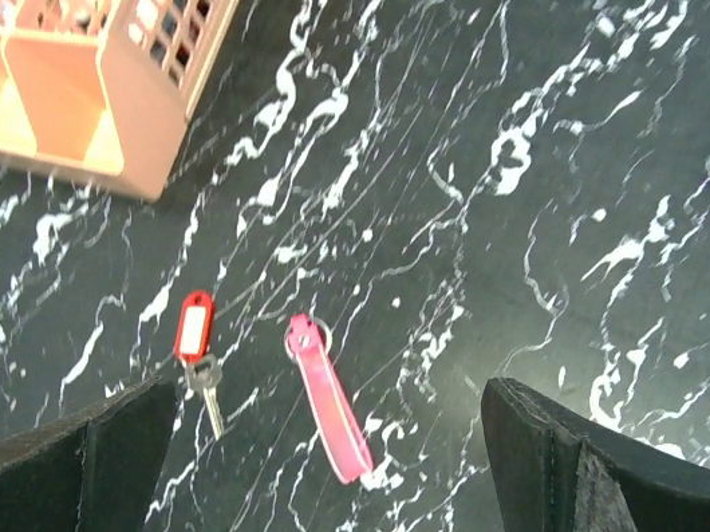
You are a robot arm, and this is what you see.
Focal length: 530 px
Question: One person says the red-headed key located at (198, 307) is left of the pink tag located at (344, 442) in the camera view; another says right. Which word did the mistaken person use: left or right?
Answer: right

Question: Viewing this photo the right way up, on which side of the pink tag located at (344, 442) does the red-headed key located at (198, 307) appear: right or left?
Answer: left

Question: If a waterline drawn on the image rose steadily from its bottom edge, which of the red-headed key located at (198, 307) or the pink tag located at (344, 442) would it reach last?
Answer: the red-headed key

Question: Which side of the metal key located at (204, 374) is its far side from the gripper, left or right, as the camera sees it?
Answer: left

